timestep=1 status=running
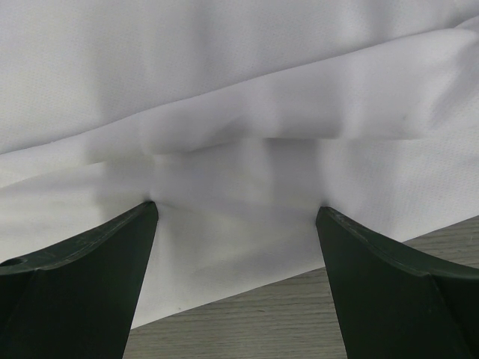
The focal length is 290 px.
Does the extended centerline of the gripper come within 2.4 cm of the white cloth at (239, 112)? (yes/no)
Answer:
no
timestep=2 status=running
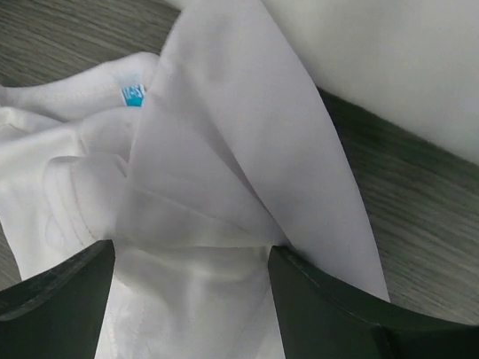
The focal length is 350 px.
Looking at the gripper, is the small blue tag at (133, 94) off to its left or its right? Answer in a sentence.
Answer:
For the small blue tag at (133, 94), it's left.
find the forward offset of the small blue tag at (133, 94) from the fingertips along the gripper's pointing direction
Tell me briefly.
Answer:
Still 5.6 cm.
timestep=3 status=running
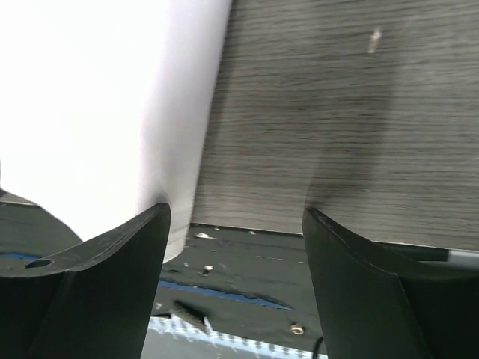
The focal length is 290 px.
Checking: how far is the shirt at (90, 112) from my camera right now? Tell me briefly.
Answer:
About 15.0 cm from the camera.
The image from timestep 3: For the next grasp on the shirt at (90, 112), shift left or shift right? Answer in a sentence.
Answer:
That's left.
